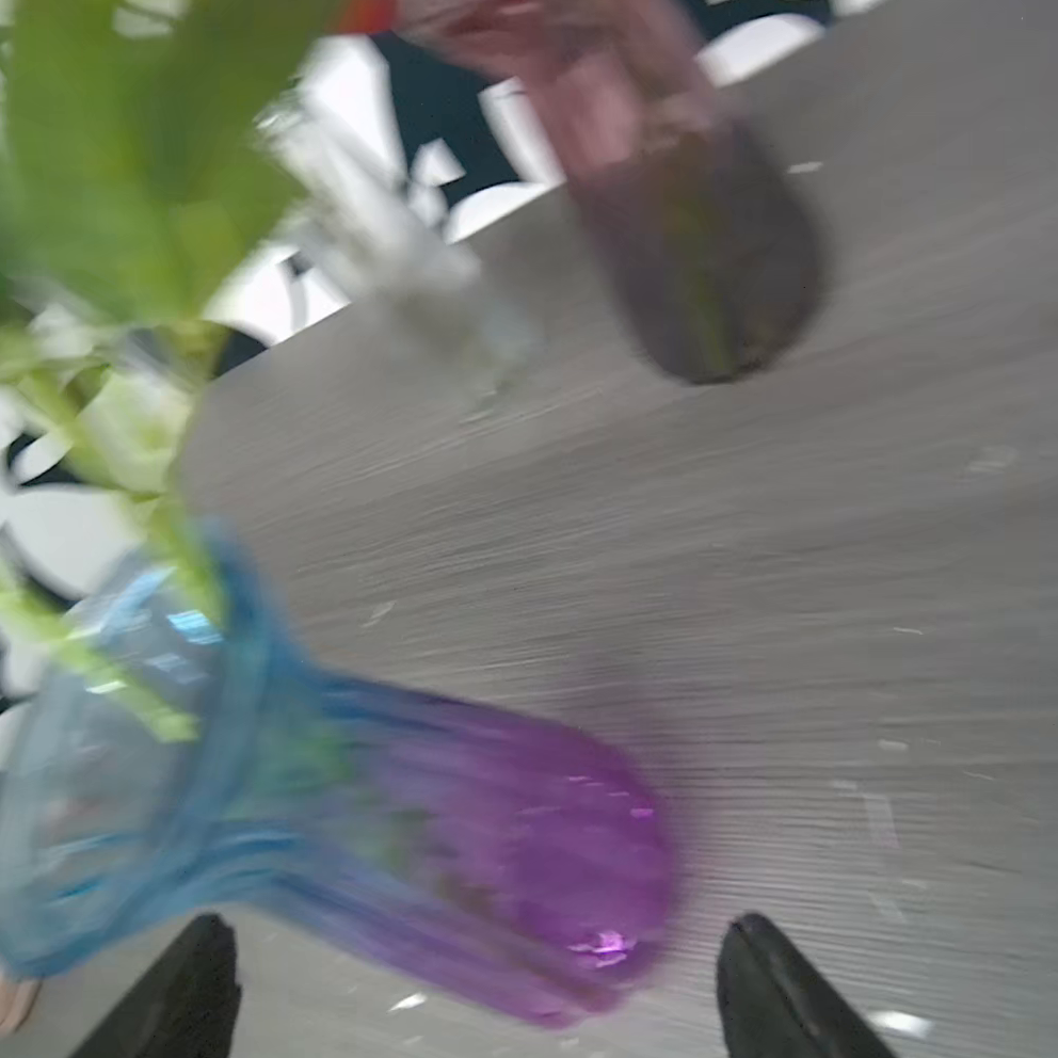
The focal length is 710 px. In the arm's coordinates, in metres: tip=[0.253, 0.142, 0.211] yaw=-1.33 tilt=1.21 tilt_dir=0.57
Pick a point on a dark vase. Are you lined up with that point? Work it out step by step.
Dark vase: at (544, 1)
Spot straight below the gripper: (910, 1019)
Offset right in the picture ≈ 0.017 m (as if seen from straight overhead; perspective puts the point's pixel left of the landing spot)
Offset up in the picture ≈ 0.278 m
Picture right, in the arm's axes = (cos(yaw), sin(yaw)) = (cos(-1.33), sin(-1.33)) = (0.238, -0.971)
Picture up, in the arm's axes = (-sin(yaw), cos(yaw)) = (0.971, 0.238)
Move = offset right · picture right + offset up · picture up = 0.017 · (0.238, -0.971) + 0.278 · (0.971, 0.238) = (0.274, 0.050) m
New position = tip + move = (0.253, 0.142) + (0.274, 0.050) = (0.527, 0.192) m
Length of the move = √(0.274² + 0.050²) = 0.279 m
Lined up (within 0.02 m)? 0.279 ≥ 0.02, so no
